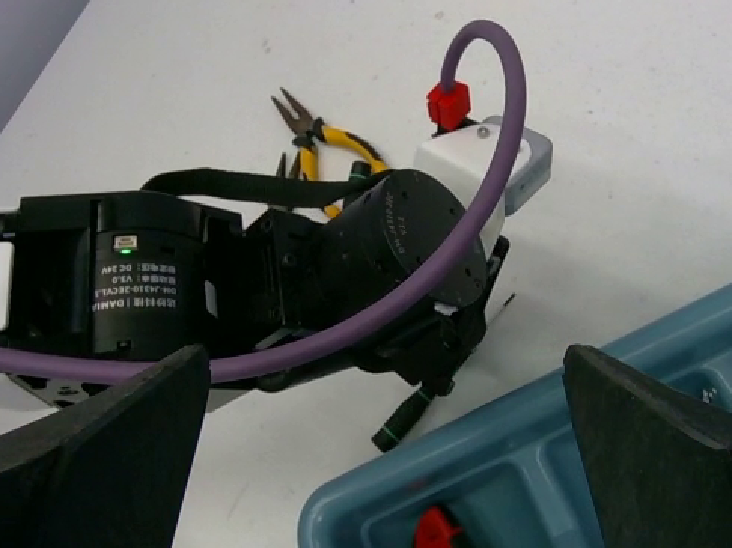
**Question:** Estimate the camera's range to the spot at pixel (253,539).
1. 44 centimeters 2. 86 centimeters
**Answer:** 1

**Question:** How do the spot at pixel (189,547) and the spot at pixel (448,194) compare, which is closer to the camera?
1. the spot at pixel (189,547) 2. the spot at pixel (448,194)
**Answer:** 2

**Question:** Find the depth of the spot at pixel (265,18).
1. 30 centimeters 2. 61 centimeters
**Answer:** 2

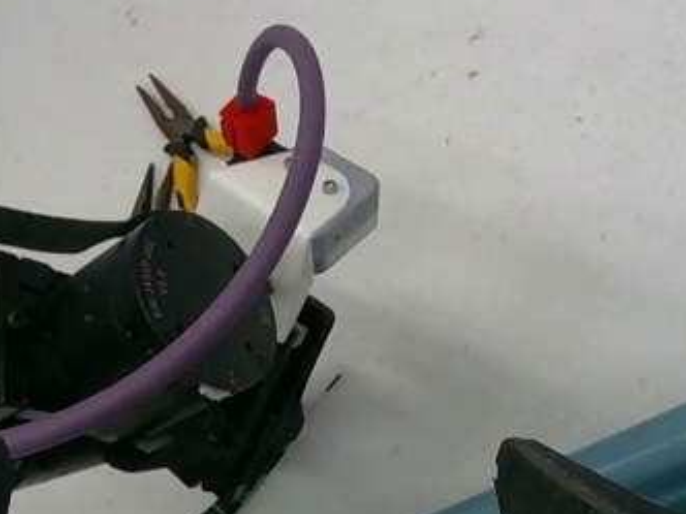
**Question:** Estimate the camera's range to the spot at pixel (166,56).
1. 15 centimeters 2. 29 centimeters 3. 58 centimeters
**Answer:** 3

**Question:** How do the spot at pixel (620,129) and the spot at pixel (71,50) compare, which is closer to the camera?
1. the spot at pixel (620,129) 2. the spot at pixel (71,50)
**Answer:** 1

**Question:** Find the depth of the spot at pixel (356,335).
1. 45 centimeters 2. 89 centimeters
**Answer:** 1

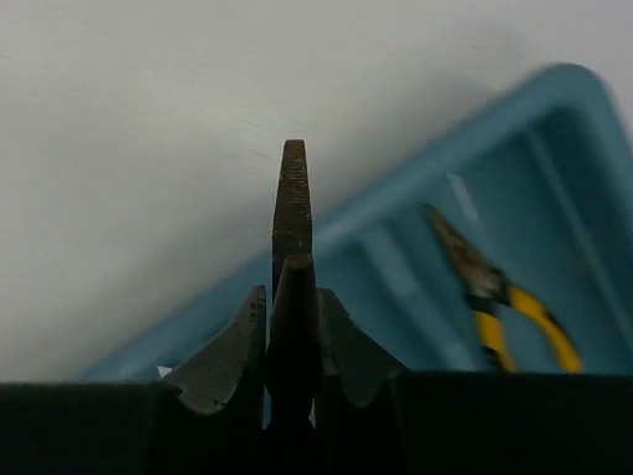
**Question:** Estimate the camera's range to the spot at pixel (245,402).
1. 4 centimeters 2. 28 centimeters 3. 7 centimeters 4. 14 centimeters
**Answer:** 3

**Question:** Find the depth of the spot at pixel (476,243).
1. 33 centimeters 2. 18 centimeters 3. 10 centimeters 4. 6 centimeters
**Answer:** 1

